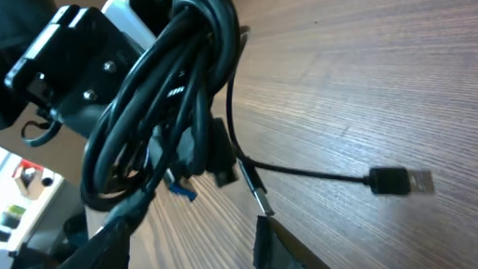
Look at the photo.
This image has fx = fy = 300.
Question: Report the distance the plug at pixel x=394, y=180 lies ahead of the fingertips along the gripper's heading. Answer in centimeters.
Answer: 12.3 cm

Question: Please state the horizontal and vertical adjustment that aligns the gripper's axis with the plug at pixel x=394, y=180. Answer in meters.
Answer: right: 0.155 m, down: 0.069 m

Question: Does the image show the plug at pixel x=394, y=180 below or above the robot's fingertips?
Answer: above

